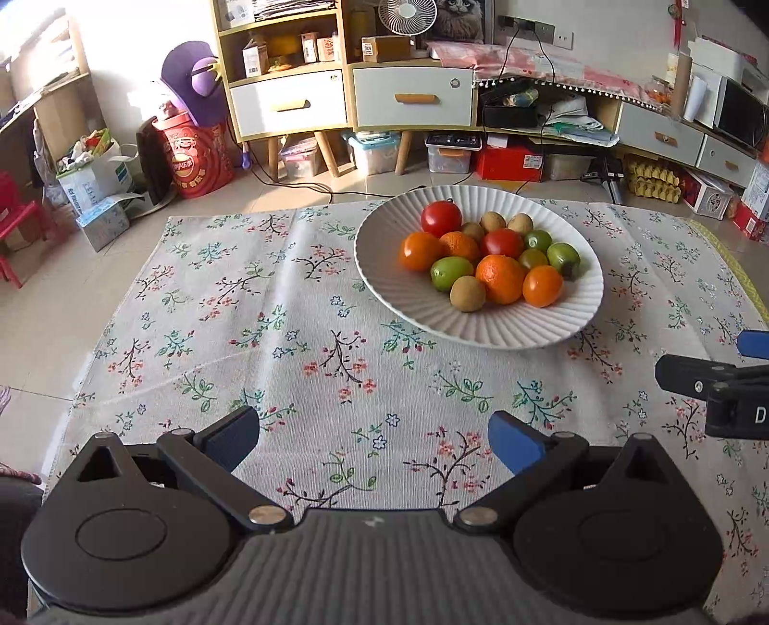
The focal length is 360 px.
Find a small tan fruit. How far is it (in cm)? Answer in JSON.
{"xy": [468, 292], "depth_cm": 24.9}
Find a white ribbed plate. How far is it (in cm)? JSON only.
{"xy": [519, 326], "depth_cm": 23.6}
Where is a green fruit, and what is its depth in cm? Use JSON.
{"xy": [447, 269], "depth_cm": 26.6}
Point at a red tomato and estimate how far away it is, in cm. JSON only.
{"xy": [441, 218], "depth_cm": 29.5}
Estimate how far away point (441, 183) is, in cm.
108.3
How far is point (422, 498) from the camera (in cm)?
19.2
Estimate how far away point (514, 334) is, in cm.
22.6
